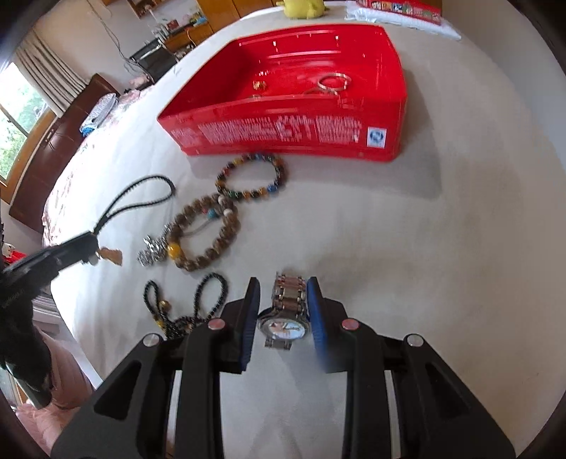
Input: How much distance separates the camera from the point at (392, 246)? Reply in plain English.
Output: That's 14.5 cm.
Input: Between the watch at pixel (284, 323) and the point at (131, 153), what's the distance? Reply in plain English.
Output: Straight line: 39.2 cm.
Input: How far apart, point to point, are the point at (215, 208) and the point at (391, 334)? Reply in plain English.
Output: Estimated: 17.9 cm.
Input: How far from the camera would you say the watch at pixel (284, 323) is? Reply in plain English.
Output: About 11.0 cm from the camera.
